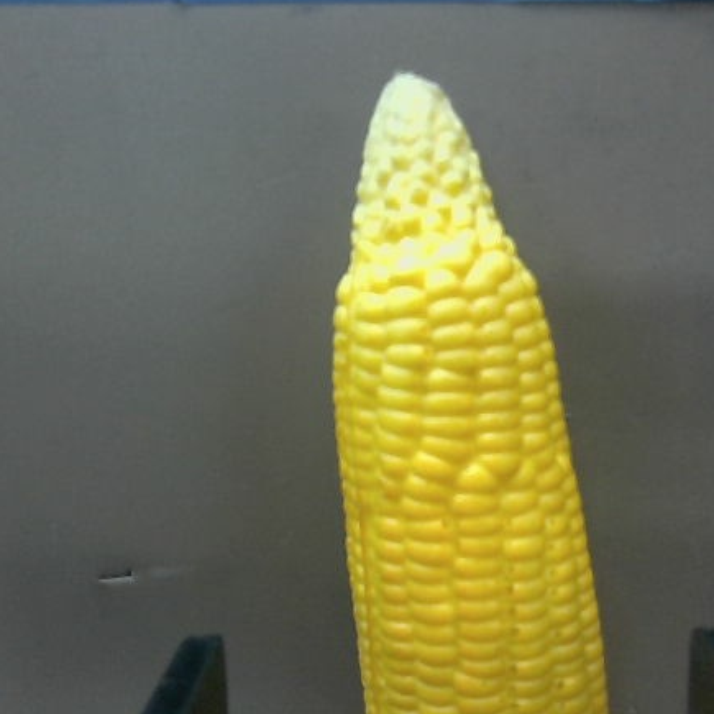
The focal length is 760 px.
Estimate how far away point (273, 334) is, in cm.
17.3
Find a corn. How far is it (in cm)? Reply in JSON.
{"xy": [476, 613], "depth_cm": 13.3}
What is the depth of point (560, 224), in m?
0.16
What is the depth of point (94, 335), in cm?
17.8
